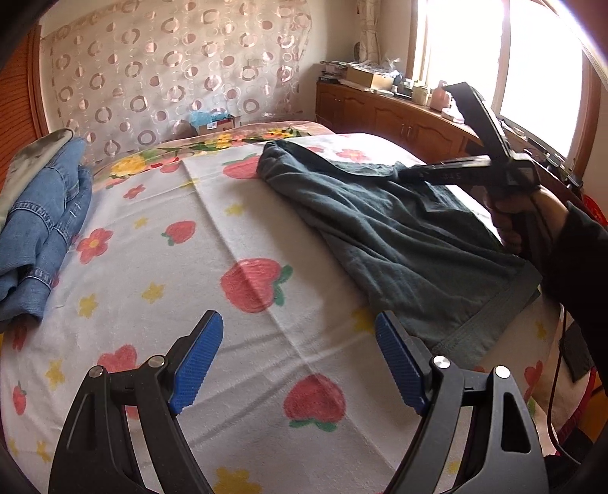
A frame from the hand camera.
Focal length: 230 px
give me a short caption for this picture clothes spread out on a strawberry-print bed in front of an open gripper.
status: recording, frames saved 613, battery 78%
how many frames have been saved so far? 613 frames have been saved.
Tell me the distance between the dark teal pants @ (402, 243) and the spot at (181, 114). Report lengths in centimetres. 212.8
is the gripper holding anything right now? no, the jaws with the blue pads are open and empty.
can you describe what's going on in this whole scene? it's a bedroom with a bed covered in a white sheet printed with strawberries, flowers and stars. some clothing is laid out on the bed, and a hand on the right is holding a black handheld device over it. behind the bed there's a patterned curtain, plus a wooden cabinet with clutter on top by a bright window.
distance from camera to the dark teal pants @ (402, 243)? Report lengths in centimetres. 20.3
